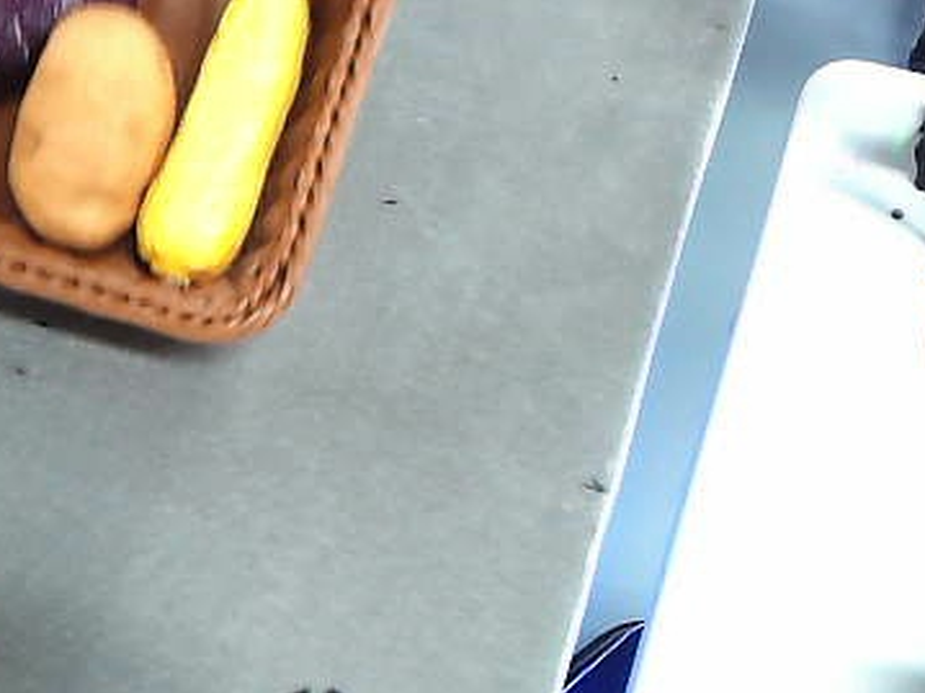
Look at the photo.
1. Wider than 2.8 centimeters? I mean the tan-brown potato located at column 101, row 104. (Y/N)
Y.
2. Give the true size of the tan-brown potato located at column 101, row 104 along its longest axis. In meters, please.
Tip to tip, the tan-brown potato located at column 101, row 104 measures about 0.105 meters.
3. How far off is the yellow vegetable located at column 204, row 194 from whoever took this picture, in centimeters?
The depth of the yellow vegetable located at column 204, row 194 is 46.1 centimeters.
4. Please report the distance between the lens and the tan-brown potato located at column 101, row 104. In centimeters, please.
From where the picture was taken, the tan-brown potato located at column 101, row 104 is about 47.0 centimeters away.
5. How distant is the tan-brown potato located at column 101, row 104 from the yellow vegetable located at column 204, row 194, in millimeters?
The real-world distance between the yellow vegetable located at column 204, row 194 and the tan-brown potato located at column 101, row 104 is approximately 58 millimeters.
